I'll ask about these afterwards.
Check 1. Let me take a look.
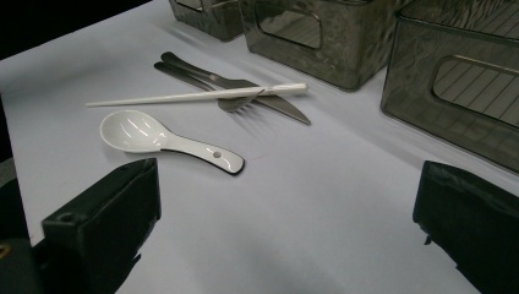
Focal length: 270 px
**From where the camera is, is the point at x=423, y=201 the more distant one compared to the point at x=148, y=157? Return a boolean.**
False

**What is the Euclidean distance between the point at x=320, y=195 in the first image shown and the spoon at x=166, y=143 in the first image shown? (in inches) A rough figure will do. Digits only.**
5

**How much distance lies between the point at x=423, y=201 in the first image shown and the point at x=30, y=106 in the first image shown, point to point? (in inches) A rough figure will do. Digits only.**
17

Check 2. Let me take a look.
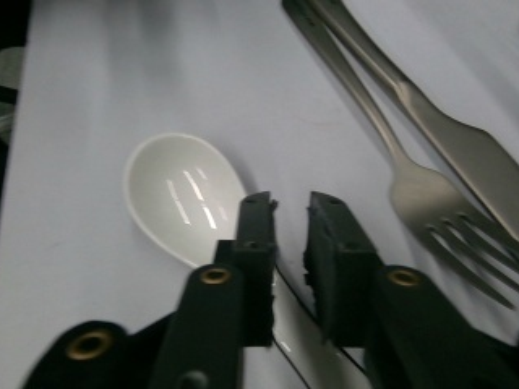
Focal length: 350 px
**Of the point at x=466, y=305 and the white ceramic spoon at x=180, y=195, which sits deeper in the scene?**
white ceramic spoon at x=180, y=195

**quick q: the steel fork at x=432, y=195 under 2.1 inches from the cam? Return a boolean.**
False

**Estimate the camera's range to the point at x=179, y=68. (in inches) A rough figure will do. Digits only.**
8

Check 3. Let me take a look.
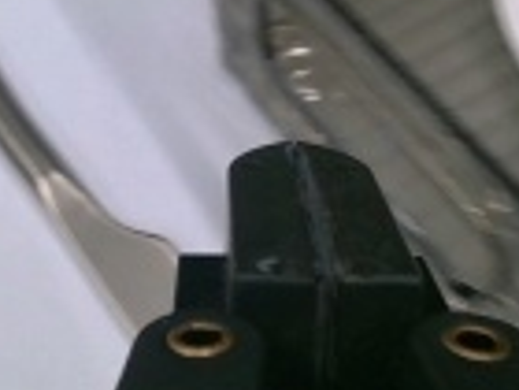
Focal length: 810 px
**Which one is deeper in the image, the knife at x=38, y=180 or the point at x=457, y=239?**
knife at x=38, y=180

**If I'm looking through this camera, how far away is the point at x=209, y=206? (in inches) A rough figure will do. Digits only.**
9

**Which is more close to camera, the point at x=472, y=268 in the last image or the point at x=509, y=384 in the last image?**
point at x=509, y=384 in the last image

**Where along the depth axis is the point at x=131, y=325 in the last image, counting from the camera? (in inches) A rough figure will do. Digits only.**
8

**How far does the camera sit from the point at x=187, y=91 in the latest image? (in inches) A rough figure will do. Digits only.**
9

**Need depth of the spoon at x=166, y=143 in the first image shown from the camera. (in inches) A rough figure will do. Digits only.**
9

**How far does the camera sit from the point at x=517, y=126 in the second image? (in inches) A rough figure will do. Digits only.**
5

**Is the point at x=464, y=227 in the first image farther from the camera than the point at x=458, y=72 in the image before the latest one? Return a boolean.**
False

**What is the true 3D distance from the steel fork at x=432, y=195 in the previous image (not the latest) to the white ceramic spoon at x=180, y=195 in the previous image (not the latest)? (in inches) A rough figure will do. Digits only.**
4

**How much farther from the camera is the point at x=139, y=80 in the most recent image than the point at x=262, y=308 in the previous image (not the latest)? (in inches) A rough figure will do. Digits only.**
7

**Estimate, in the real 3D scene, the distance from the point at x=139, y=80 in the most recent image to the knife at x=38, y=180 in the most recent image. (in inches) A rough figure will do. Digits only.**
2

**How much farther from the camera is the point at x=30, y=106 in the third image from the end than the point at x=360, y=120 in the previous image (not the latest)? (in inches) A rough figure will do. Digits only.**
7

